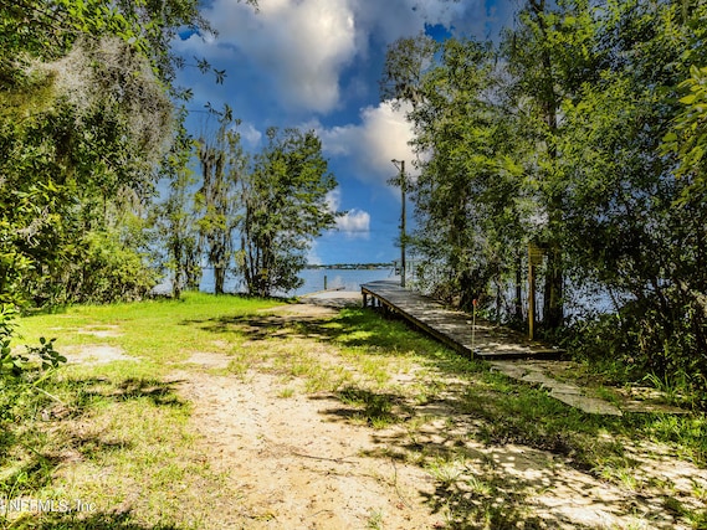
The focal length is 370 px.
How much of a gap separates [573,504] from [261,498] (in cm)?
227

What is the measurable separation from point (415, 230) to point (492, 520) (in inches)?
401

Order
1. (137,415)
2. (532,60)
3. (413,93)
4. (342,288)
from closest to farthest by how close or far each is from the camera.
(137,415) → (532,60) → (413,93) → (342,288)

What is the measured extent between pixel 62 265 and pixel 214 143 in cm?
1621

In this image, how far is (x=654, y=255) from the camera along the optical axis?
490 cm

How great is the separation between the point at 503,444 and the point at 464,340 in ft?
12.3

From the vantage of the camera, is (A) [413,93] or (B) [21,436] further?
(A) [413,93]

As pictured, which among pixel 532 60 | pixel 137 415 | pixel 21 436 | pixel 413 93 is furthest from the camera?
pixel 413 93

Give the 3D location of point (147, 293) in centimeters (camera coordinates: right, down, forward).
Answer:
(-809, 112, 1459)

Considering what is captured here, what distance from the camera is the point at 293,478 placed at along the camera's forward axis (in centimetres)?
301

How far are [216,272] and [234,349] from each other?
11149 millimetres

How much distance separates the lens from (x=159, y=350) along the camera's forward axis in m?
7.17

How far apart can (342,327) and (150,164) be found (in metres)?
7.28

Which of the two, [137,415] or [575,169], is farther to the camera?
[575,169]

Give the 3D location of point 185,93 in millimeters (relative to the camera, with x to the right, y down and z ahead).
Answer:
(-2129, -2177, 4721)

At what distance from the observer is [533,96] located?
7.95 metres

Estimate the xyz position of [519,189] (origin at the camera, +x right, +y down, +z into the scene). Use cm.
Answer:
(332, -151, 736)

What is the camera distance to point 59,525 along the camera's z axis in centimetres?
229

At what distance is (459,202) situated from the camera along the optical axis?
1079 cm

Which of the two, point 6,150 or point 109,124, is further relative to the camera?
point 109,124

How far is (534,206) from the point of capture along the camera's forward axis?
660 centimetres

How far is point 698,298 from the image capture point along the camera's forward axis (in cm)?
451

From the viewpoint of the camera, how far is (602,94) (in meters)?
5.69
